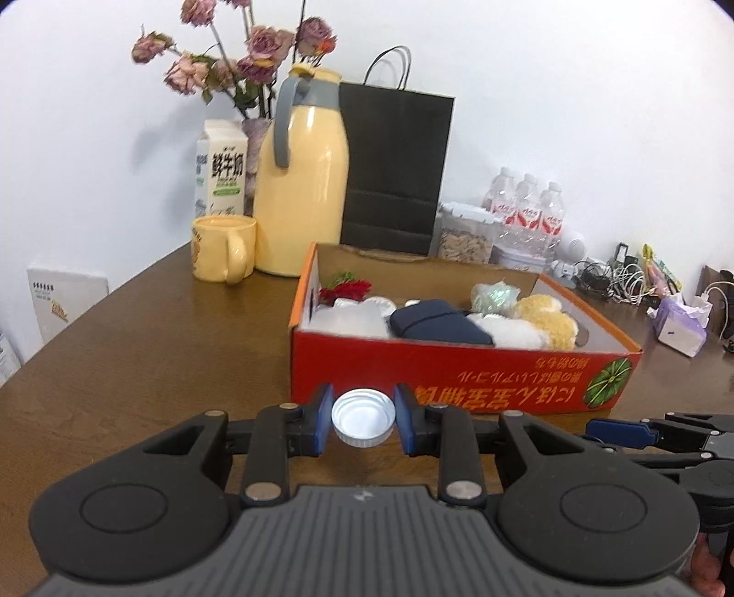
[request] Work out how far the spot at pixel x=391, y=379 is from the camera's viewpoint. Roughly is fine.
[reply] 23 centimetres.
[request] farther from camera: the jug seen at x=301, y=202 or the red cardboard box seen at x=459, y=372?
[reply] The jug.
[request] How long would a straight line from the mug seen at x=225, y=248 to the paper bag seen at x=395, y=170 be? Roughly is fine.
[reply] 33 centimetres.
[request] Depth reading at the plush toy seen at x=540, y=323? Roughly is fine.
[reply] 30 centimetres.
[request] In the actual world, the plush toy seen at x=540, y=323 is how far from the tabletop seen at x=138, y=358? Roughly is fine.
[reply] 38 centimetres.
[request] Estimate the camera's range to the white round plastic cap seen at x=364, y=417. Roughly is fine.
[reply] 13 centimetres.
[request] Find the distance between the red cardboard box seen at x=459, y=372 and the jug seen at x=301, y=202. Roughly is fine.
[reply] 33 centimetres.
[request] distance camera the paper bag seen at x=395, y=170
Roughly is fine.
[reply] 58 centimetres.
